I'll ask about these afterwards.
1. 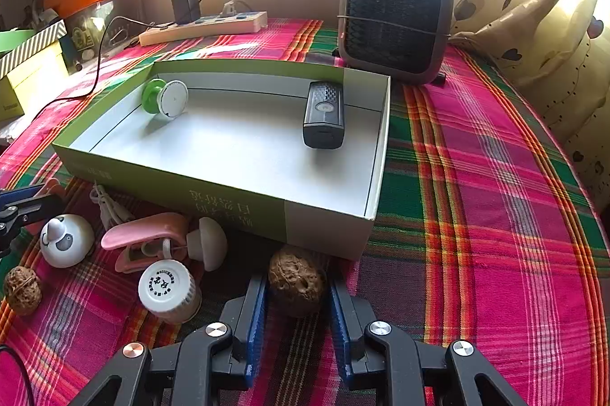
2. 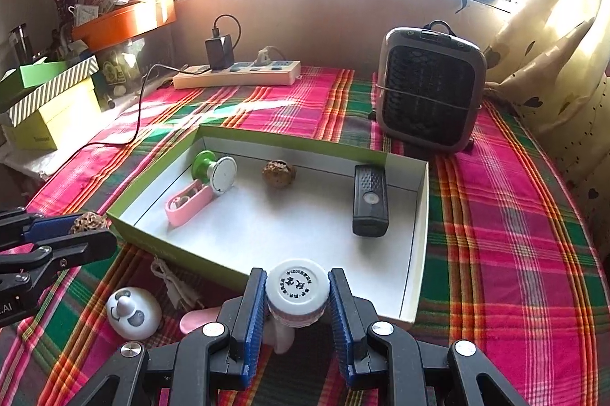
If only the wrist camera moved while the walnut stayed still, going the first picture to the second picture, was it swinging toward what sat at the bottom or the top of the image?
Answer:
the bottom
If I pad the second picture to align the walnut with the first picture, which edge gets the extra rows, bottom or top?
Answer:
top
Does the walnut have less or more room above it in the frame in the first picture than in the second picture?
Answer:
more
